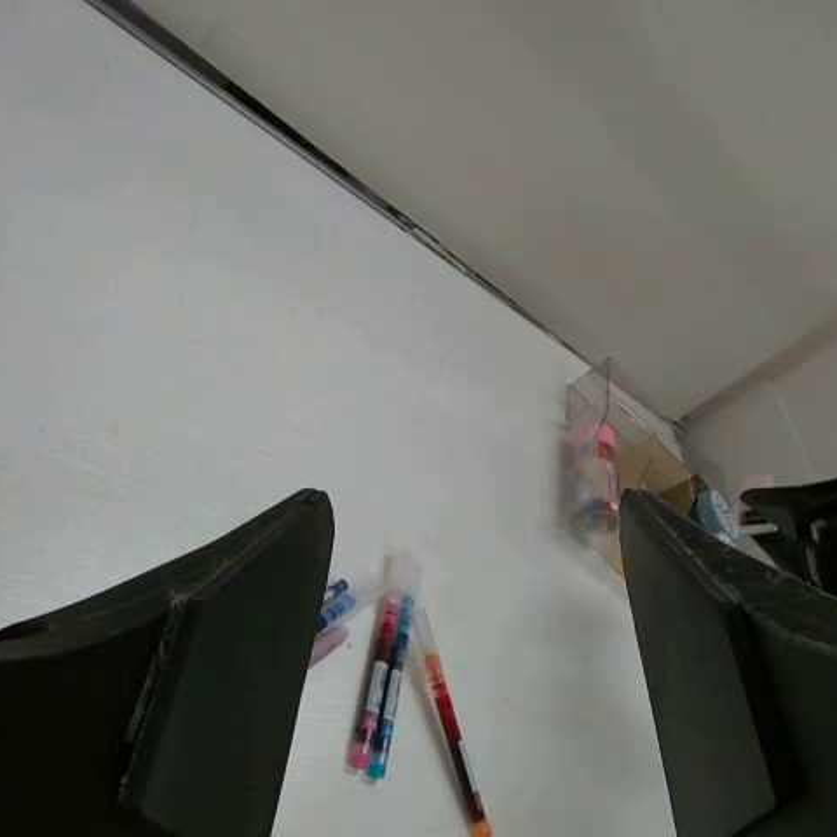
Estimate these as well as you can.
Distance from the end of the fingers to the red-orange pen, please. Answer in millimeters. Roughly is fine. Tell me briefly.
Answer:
Looks like 307 millimetres.
